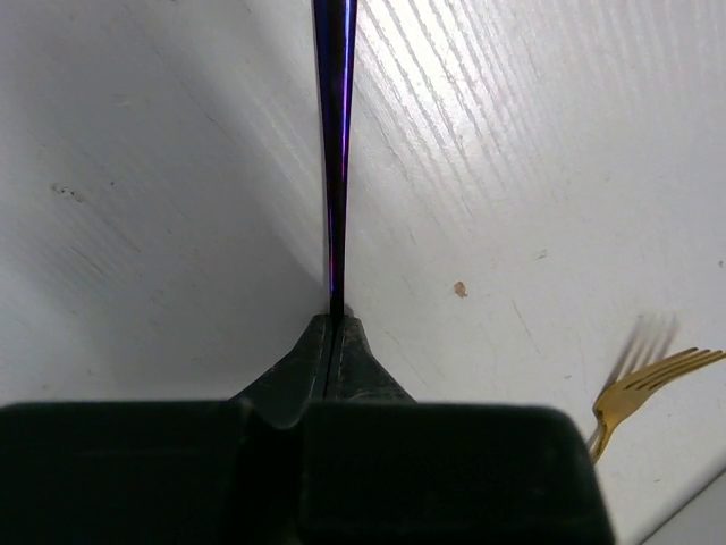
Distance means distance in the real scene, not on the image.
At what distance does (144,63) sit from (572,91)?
4.46 inches

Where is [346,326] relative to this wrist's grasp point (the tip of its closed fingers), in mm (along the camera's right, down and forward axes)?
(3, -2, -18)

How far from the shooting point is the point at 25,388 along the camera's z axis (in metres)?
0.146

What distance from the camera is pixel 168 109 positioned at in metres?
0.111

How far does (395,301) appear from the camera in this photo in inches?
5.99

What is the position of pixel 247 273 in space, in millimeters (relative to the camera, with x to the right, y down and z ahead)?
(-33, -1, 137)

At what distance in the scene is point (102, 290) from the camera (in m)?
0.133

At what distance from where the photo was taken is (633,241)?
156 mm

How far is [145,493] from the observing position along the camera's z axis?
1.19 inches

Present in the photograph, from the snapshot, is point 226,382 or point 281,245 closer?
point 281,245

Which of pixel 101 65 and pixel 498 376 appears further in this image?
pixel 498 376

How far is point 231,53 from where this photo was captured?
107mm

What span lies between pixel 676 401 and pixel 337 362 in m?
0.196

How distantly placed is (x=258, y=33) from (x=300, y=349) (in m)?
0.077

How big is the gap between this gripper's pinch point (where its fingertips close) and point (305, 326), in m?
0.011

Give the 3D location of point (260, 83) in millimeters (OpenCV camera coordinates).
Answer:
(-24, -48, 111)

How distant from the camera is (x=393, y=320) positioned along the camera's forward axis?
156mm

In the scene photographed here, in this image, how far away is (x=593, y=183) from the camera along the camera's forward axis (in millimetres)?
141

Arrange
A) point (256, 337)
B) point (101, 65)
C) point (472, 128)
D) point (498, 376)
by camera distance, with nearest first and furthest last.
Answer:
1. point (101, 65)
2. point (472, 128)
3. point (256, 337)
4. point (498, 376)

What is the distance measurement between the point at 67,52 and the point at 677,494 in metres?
0.344

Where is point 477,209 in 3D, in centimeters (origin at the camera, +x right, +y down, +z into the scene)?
(3.8, -2.1, 13.9)

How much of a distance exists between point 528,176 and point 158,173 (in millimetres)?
107

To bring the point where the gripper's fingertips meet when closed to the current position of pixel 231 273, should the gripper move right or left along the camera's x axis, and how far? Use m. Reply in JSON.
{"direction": "left", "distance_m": 0.032}

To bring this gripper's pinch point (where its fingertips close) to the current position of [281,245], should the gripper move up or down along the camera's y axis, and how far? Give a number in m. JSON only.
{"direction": "up", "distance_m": 0.026}

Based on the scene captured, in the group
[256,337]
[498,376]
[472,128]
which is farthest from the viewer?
[498,376]

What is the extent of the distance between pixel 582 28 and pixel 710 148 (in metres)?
0.065
